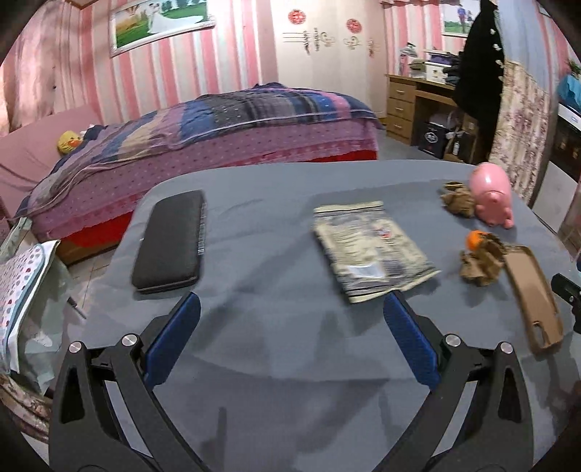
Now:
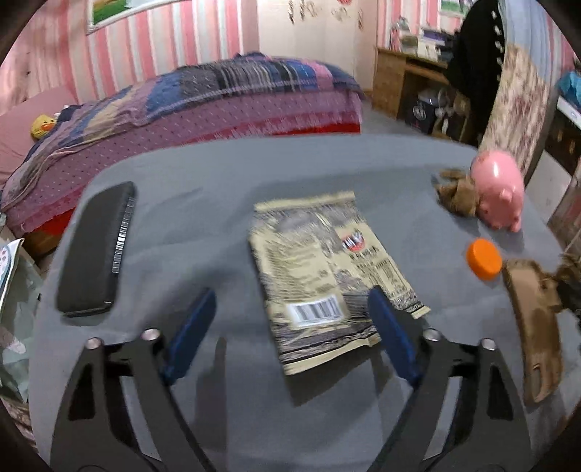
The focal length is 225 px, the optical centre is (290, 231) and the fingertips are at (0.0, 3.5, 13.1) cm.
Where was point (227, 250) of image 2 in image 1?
[296, 238]
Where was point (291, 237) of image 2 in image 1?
[342, 228]
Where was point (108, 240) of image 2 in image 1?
[187, 232]
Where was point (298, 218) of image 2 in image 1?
[345, 217]
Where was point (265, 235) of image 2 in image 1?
[325, 227]
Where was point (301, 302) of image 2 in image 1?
[355, 265]
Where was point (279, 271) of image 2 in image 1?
[338, 247]
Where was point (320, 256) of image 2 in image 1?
[363, 239]
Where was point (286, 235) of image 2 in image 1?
[339, 227]
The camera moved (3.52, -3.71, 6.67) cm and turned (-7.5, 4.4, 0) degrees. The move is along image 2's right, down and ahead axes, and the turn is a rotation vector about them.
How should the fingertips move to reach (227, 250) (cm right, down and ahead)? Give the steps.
In image 1: (296, 238)
Lens distortion: small
Without the rotation = (296, 238) rotated by (7.5, -4.4, 0) degrees = (279, 208)
Disparity in x = 279 - 227 = 52 px
Pixels from centre = 279 - 290 = -11 px
Depth = (focal length * move right - pixels from centre * move ahead) / disparity = (225 * 3.52 - (-11) * 6.67) / 52 = (792 - (-73.37)) / 52 = 865.37 / 52 = 16.6 cm
Right of the camera = (x - centre x) * depth / focal length = (227 - 290) * 16.6 / 225 = -4.6 cm
Down from the camera = (y - centre y) * depth / focal length = (250 - 231) * 16.6 / 225 = 1.4 cm
From the fingertips = (right, down, depth) - fingertips = (-4.6, 1.4, 16.6) - (0.0, 3.5, 13.1) = (-4.6, -2.1, 3.5) cm
Between the fingers? no
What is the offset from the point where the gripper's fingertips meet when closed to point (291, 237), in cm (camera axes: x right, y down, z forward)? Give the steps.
In image 1: (342, 228)
Lens distortion: small
Without the rotation = (342, 228) rotated by (7.5, -4.4, 0) degrees = (324, 199)
Disparity in y = 199 - 237 = -38 px
Pixels from centre = 199 - 231 = -32 px
Depth = (focal length * move down - pixels from centre * move ahead) / disparity = (225 * (-3.71) - (-32) * 6.67) / (-38) = (-834.75 - (-213.44)) / (-38) = -621.31 / (-38) = 16.4 cm
Right of the camera = (x - centre x) * depth / focal length = (291 - 290) * 16.4 / 225 = 0.1 cm
Down from the camera = (y - centre y) * depth / focal length = (237 - 231) * 16.4 / 225 = 0.4 cm
From the fingertips = (right, down, depth) - fingertips = (0.1, 0.4, 16.4) - (0.0, 3.5, 13.1) = (0.1, -3.1, 3.3) cm
Between the fingers? no
